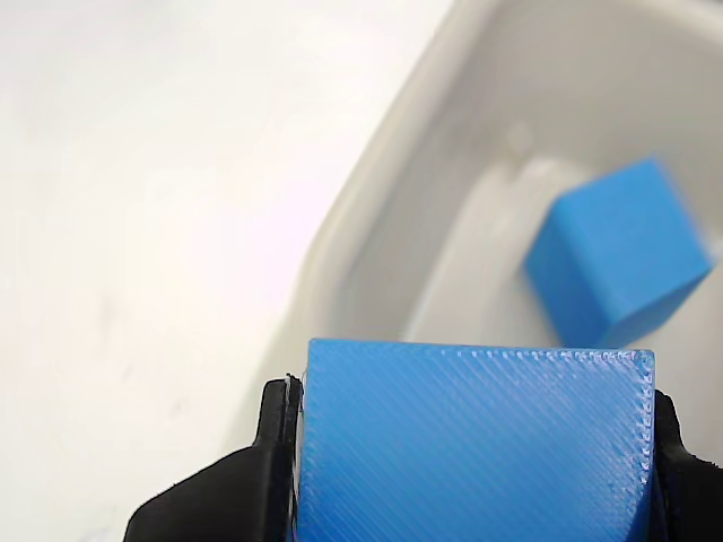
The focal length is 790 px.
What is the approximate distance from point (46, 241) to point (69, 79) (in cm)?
9.1

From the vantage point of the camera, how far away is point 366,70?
0.34 meters

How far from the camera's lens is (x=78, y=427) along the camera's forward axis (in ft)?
0.86

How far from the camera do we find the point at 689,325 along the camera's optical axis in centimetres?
28.7

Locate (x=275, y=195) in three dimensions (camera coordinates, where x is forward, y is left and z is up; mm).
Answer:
(310, 43, 31)

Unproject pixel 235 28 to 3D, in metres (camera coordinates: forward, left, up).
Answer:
(0.352, 0.071, 0.118)

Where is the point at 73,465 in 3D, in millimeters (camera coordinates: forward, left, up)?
(257, 113, -71)

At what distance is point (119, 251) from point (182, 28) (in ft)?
0.41

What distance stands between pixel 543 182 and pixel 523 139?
0.065ft

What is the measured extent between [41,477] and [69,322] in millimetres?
63

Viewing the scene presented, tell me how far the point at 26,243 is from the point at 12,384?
6.3 centimetres

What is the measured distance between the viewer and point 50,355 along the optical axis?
275 mm

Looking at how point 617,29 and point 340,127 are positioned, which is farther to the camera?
point 340,127

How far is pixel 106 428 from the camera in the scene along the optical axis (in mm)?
264

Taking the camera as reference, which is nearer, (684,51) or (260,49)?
(684,51)

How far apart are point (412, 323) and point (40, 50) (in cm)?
23.8

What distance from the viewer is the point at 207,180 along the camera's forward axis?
0.31 meters

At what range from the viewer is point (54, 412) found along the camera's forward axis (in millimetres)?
265

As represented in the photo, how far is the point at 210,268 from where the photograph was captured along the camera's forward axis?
0.966 ft

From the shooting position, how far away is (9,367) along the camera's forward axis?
0.891 ft

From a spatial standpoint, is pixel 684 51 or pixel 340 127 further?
pixel 340 127
